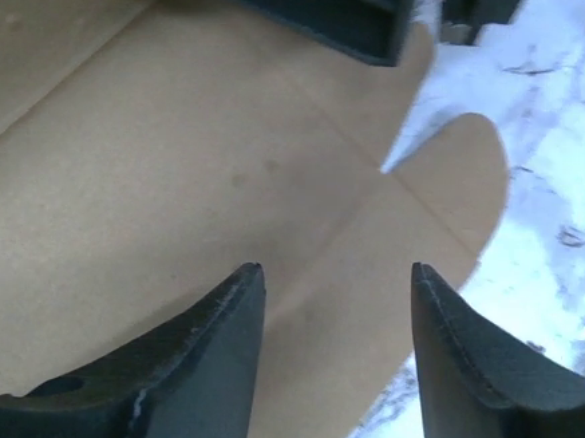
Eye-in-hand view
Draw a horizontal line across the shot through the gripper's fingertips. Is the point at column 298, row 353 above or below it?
below
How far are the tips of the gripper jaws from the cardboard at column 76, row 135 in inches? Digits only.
3.5
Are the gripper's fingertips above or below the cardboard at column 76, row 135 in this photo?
below
